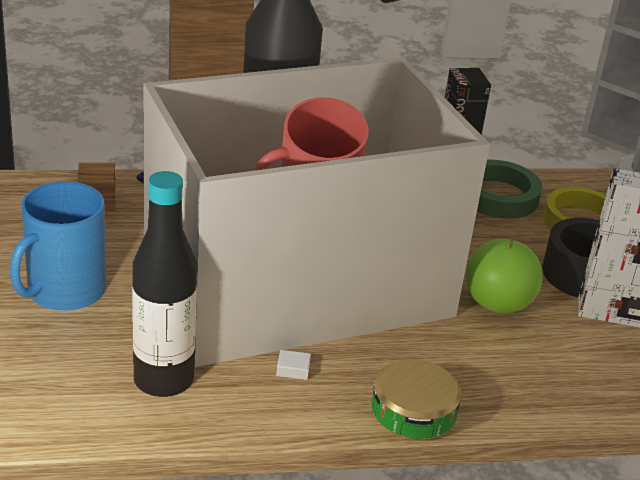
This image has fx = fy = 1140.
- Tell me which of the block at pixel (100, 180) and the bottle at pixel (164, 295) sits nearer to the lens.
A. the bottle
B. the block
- A.
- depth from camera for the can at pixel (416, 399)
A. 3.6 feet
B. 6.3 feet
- A.
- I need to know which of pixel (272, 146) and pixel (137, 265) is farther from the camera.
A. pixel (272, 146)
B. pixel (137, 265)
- A.
